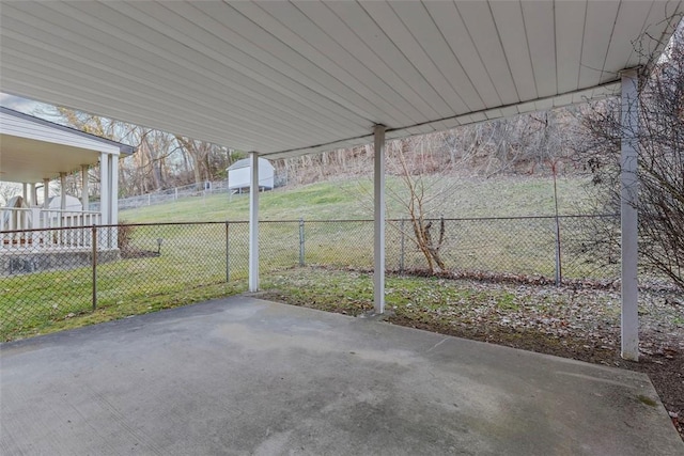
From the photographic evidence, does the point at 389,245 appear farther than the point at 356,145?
Yes

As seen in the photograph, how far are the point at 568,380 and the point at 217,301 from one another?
4.00 meters

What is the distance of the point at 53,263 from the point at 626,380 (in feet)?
27.8

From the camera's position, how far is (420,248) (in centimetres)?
627

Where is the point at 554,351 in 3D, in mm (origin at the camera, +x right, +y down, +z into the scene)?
(1788, 1045, 2775)

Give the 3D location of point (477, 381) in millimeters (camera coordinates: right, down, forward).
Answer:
(922, 1049, 2246)

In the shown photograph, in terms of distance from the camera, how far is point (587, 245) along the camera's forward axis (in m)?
3.43

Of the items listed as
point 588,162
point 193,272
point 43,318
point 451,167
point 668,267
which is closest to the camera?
point 668,267

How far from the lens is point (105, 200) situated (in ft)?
23.7

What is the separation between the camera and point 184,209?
16141mm

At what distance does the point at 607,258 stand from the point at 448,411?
9.02 feet

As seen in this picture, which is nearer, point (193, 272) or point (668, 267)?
point (668, 267)

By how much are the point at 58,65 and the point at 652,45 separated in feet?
13.3

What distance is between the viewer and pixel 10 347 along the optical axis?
2.89 meters

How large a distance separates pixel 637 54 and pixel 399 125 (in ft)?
6.96

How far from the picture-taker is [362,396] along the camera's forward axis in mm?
2074

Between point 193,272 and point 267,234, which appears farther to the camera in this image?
point 267,234

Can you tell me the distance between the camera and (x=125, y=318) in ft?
12.3

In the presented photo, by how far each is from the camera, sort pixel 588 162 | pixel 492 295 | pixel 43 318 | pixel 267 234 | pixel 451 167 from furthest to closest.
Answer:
pixel 267 234 > pixel 451 167 > pixel 492 295 > pixel 43 318 > pixel 588 162

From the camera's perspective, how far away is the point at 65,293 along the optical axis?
187 inches

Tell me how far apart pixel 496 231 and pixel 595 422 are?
567cm

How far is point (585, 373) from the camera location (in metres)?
2.36

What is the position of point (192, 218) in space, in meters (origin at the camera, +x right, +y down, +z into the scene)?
(-6.29, -0.41, 13.91)
